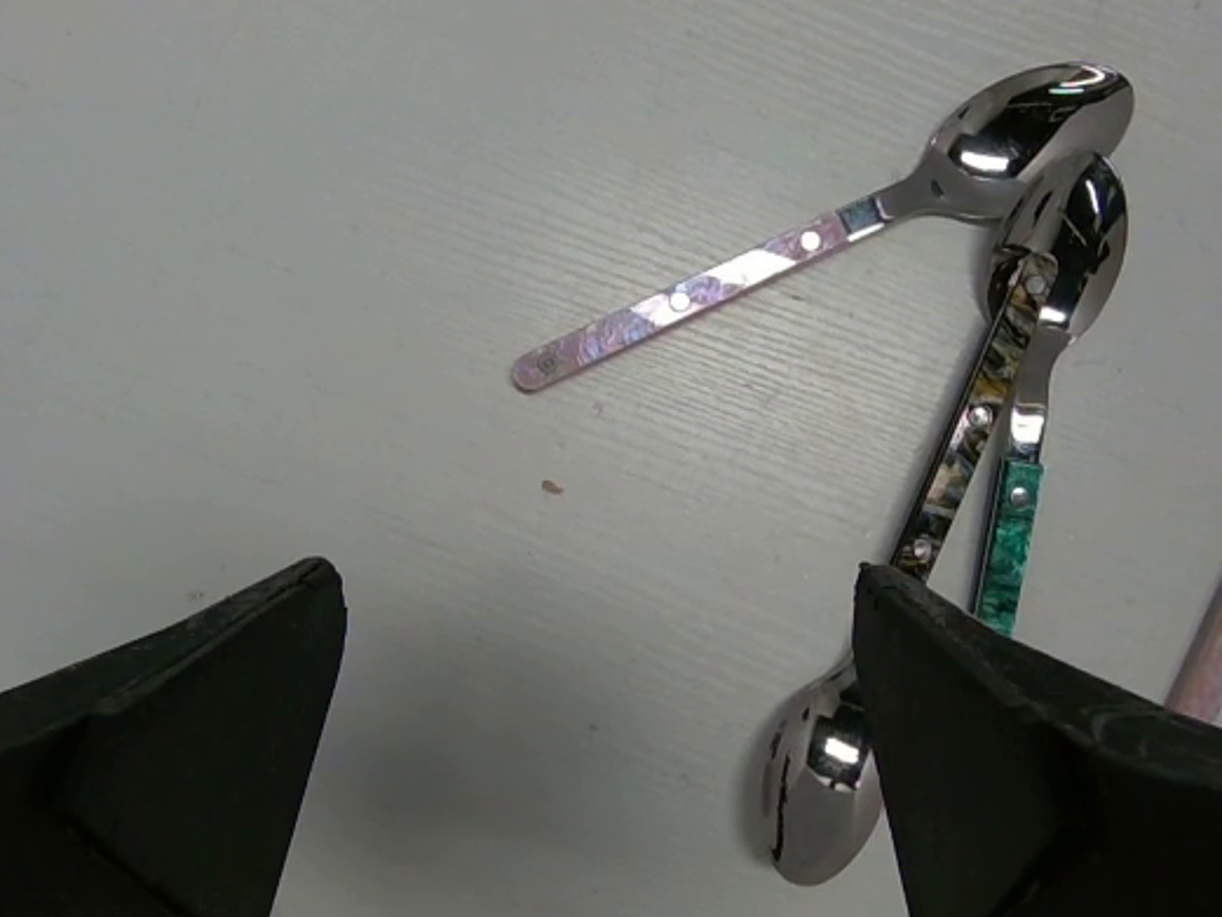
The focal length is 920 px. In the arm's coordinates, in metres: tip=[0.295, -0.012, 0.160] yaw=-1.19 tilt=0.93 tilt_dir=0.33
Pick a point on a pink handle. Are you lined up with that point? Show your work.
Pink handle: pixel (1211, 669)
Going straight down, the gripper lands at: (581, 551)
Error right in the image ≈ 0.211 m
Error up in the image ≈ -0.040 m
Image right, in the arm's axes = (cos(yaw), sin(yaw)) = (cos(-1.19), sin(-1.19)) = (0.372, -0.928)
Image up, in the arm's axes = (-sin(yaw), cos(yaw)) = (0.928, 0.372)
Move = error right × image right + error up × image up = 0.211 × (0.372, -0.928) + (-0.040) × (0.928, 0.372) = (0.041, -0.211) m
Goal = tip + move = (0.295, -0.012) + (0.041, -0.211) = (0.336, -0.223) m
Length of the move = √(0.041² + (-0.211)²) = 0.215 m
Lined up (within 0.02 m)? 0.215 ≥ 0.02, so no
